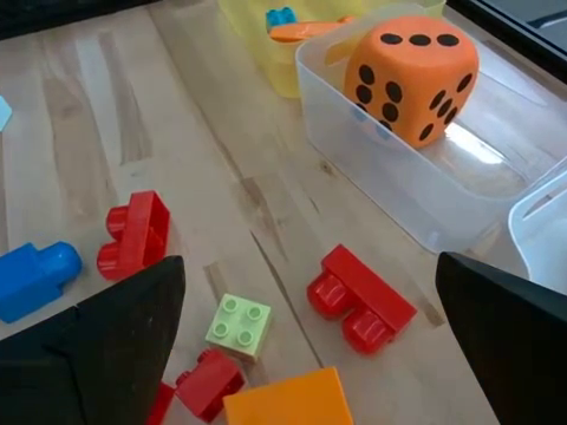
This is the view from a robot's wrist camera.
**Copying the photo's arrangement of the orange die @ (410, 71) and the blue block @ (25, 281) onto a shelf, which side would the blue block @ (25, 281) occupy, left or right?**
left

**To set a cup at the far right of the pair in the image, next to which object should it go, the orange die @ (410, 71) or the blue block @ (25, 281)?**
the orange die

